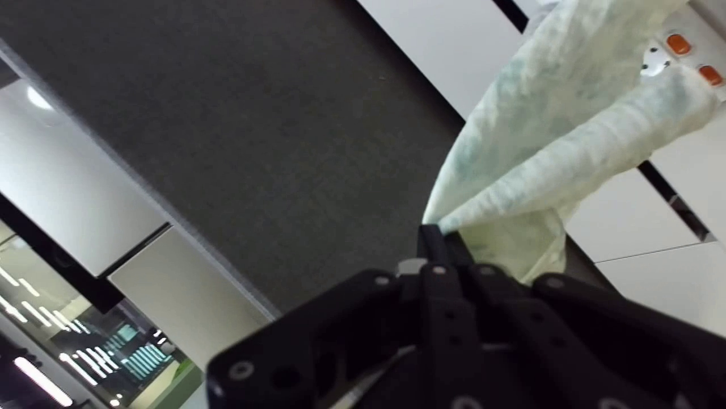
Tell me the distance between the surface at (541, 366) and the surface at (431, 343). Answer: about 2.2cm
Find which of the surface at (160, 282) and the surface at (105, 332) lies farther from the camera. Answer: the surface at (105, 332)
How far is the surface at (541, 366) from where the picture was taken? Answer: about 8.4cm
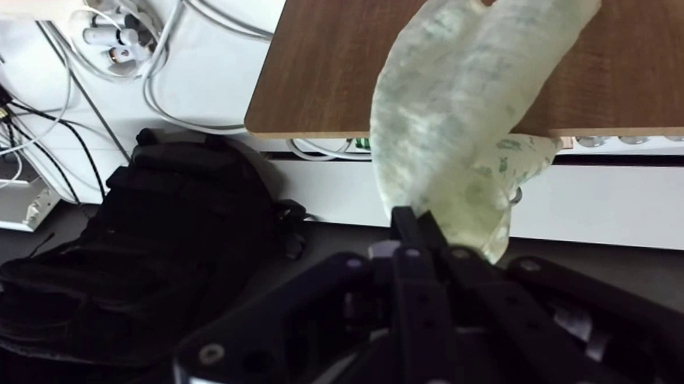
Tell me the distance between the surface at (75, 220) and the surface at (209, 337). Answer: about 116.3cm
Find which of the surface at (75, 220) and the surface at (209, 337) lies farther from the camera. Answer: the surface at (75, 220)
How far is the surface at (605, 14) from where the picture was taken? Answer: about 31.9cm
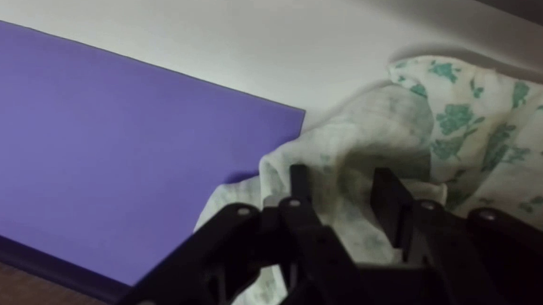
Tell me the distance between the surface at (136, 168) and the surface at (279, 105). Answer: about 9.8cm
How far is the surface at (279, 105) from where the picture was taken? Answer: about 20.5cm
